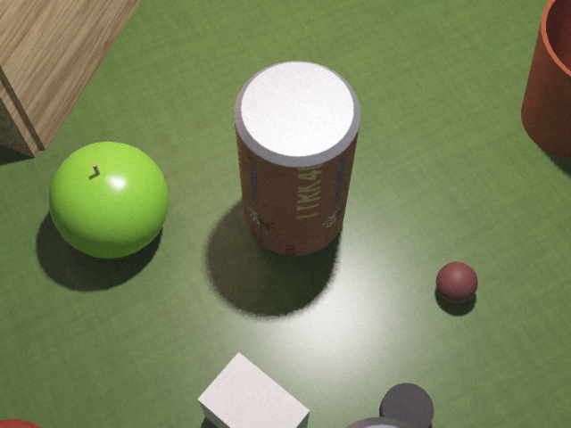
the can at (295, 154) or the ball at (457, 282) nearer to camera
the can

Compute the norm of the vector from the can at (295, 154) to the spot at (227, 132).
~158 mm

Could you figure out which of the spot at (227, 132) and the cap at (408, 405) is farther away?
the spot at (227, 132)

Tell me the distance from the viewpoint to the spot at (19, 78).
~459 mm

